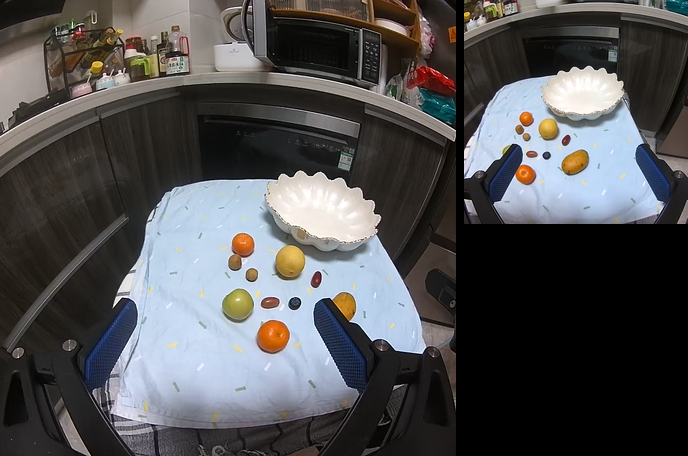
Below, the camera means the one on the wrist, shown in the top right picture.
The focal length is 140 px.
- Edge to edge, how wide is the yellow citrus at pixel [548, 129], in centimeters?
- Approximately 5.5 cm
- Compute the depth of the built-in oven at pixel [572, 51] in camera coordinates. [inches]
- Approximately 27.3 in
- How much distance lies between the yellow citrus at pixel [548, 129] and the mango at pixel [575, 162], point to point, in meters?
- Approximately 0.121 m
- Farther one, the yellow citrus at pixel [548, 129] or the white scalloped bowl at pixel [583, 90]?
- The white scalloped bowl
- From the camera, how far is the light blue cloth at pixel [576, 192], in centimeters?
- Approximately 26.2 cm
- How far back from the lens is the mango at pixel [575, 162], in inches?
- Approximately 11.5 in
